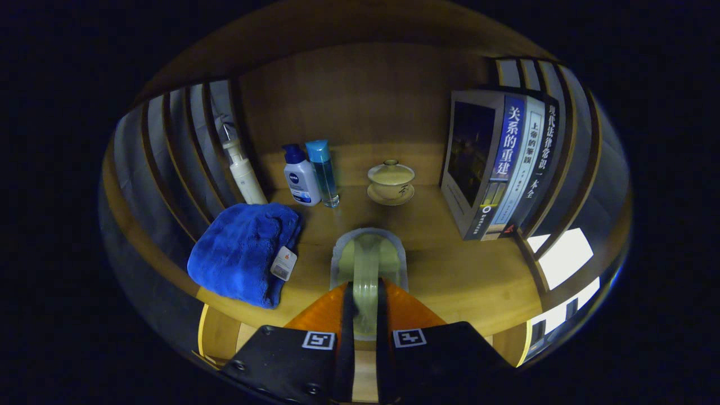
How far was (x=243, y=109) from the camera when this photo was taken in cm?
27.6

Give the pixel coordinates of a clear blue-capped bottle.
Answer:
[324, 171]

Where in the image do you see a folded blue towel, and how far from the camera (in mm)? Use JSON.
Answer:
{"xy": [245, 253], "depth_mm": 186}

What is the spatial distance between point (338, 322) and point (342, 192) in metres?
0.340

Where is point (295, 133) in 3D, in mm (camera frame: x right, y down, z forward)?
(-143, -181, 330)

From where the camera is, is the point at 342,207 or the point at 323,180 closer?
the point at 323,180

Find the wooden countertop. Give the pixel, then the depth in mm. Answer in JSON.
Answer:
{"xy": [461, 276], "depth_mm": 210}

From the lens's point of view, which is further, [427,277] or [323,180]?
[323,180]

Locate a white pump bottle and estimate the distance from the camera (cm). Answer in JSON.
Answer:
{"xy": [243, 175], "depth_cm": 29.7}

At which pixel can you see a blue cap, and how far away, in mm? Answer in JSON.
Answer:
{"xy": [294, 155], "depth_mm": 290}

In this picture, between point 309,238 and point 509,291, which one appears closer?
point 509,291

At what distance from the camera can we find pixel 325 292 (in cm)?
21.2

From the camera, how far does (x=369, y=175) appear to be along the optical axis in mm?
328

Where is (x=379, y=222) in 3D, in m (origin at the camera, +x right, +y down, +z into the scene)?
(0.025, 0.024, 0.313)

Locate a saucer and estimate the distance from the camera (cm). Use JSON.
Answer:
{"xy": [391, 201], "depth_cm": 33.4}

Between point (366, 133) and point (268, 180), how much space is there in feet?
0.929

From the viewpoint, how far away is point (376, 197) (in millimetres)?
343

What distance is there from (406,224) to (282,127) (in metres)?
0.331

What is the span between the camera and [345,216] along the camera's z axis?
13.10 inches

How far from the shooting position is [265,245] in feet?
0.662

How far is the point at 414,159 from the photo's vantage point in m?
0.358

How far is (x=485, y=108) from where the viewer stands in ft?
0.496

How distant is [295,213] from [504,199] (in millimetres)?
300
